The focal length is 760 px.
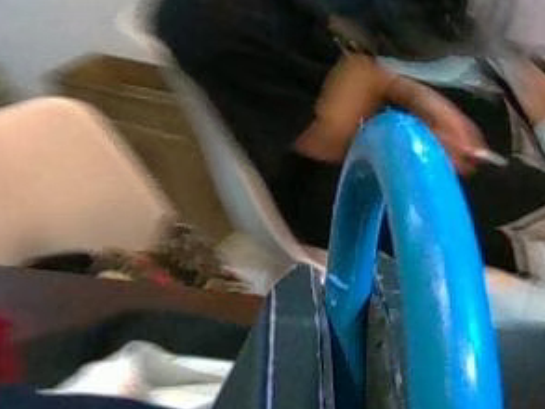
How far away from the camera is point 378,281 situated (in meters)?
0.09

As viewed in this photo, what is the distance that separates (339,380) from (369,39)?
274 mm

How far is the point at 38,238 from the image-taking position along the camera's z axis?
0.90 m

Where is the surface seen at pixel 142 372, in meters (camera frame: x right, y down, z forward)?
(-0.071, 0.089, 0.418)

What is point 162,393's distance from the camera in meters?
0.42

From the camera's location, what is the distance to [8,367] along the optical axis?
384 mm

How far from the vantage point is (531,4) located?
0.32m

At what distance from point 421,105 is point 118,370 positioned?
0.59 metres

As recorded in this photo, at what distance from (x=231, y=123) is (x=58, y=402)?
626 mm

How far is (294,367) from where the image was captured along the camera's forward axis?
0.08 meters

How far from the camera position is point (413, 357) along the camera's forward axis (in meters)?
0.07

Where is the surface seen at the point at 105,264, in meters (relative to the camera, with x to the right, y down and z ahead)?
(-0.197, 0.069, 0.896)

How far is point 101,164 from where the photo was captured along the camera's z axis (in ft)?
2.95

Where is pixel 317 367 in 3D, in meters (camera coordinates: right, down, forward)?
(0.005, 0.017, 0.084)

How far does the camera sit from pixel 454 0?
314mm

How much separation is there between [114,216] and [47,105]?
15.5 centimetres

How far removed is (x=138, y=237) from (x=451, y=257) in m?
0.87
